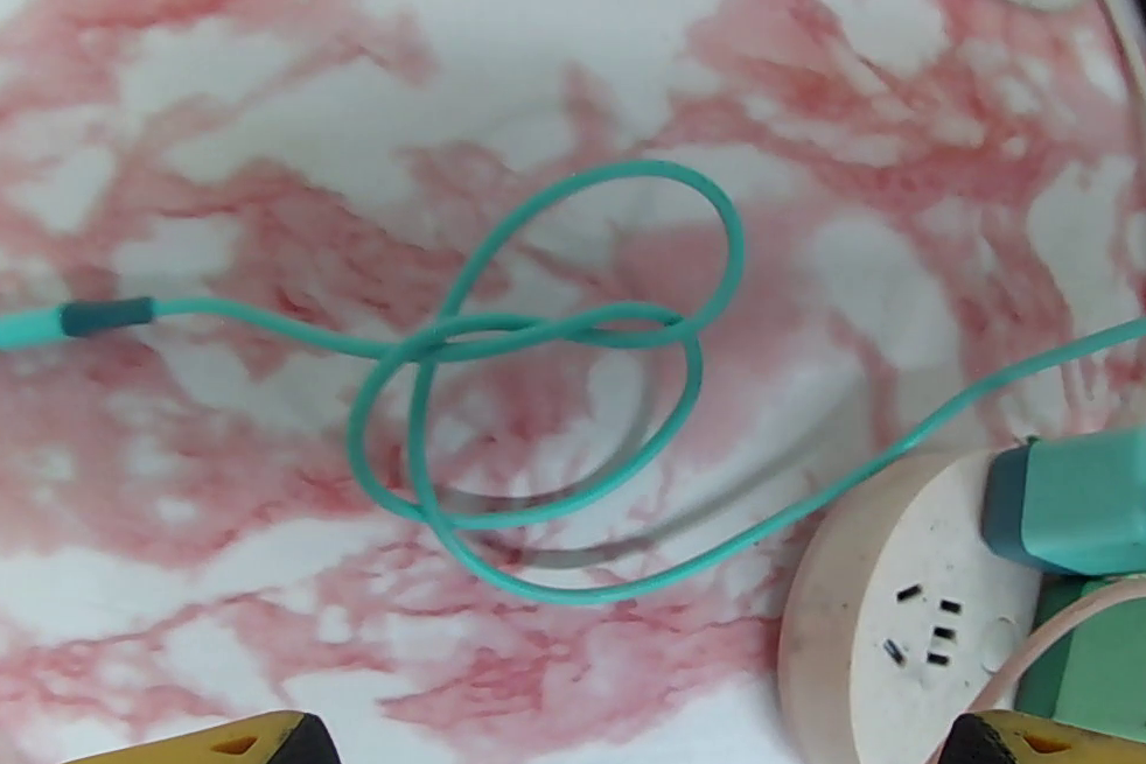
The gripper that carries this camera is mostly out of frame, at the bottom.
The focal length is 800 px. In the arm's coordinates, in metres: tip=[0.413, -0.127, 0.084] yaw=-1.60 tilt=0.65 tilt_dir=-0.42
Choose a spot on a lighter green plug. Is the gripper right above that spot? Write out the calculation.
Lighter green plug: at (1112, 668)
Where the gripper would land: (491, 626)
Gap right in the picture ≈ 0.129 m
Gap up in the picture ≈ -0.015 m
Picture right, in the arm's axes = (cos(yaw), sin(yaw)) = (cos(-1.60), sin(-1.60)) = (-0.029, -1.000)
Picture up, in the arm's axes = (-sin(yaw), cos(yaw)) = (1.000, -0.029)
Move = gap right · picture right + gap up · picture up = 0.129 · (-0.029, -1.000) + (-0.015) · (1.000, -0.029) = (-0.019, -0.129) m
Goal = tip + move = (0.413, -0.127) + (-0.019, -0.129) = (0.394, -0.256) m
Length of the move = √((-0.019)² + (-0.129)²) = 0.130 m
Lined up (within 0.02 m)? 0.130 ≥ 0.02, so no
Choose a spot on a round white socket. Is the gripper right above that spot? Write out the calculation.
Round white socket: at (902, 633)
Where the gripper would land: (491, 626)
Gap right in the picture ≈ 0.083 m
Gap up in the picture ≈ -0.003 m
Picture right, in the arm's axes = (cos(yaw), sin(yaw)) = (cos(-1.60), sin(-1.60)) = (-0.029, -1.000)
Picture up, in the arm's axes = (-sin(yaw), cos(yaw)) = (1.000, -0.029)
Move = gap right · picture right + gap up · picture up = 0.083 · (-0.029, -1.000) + (-0.003) · (1.000, -0.029) = (-0.005, -0.083) m
Goal = tip + move = (0.413, -0.127) + (-0.005, -0.083) = (0.408, -0.210) m
Length of the move = √((-0.005)² + (-0.083)²) = 0.083 m
Lined up (within 0.02 m)? 0.083 ≥ 0.02, so no
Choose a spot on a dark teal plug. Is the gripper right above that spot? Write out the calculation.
Dark teal plug: at (1095, 505)
Where the gripper would land: (491, 626)
Gap right in the picture ≈ 0.111 m
Gap up in the picture ≈ 0.024 m
Picture right, in the arm's axes = (cos(yaw), sin(yaw)) = (cos(-1.60), sin(-1.60)) = (-0.029, -1.000)
Picture up, in the arm's axes = (-sin(yaw), cos(yaw)) = (1.000, -0.029)
Move = gap right · picture right + gap up · picture up = 0.111 · (-0.029, -1.000) + 0.024 · (1.000, -0.029) = (0.021, -0.112) m
Goal = tip + move = (0.413, -0.127) + (0.021, -0.112) = (0.434, -0.239) m
Length of the move = √(0.021² + (-0.112)²) = 0.114 m
Lined up (within 0.02 m)? 0.114 ≥ 0.02, so no
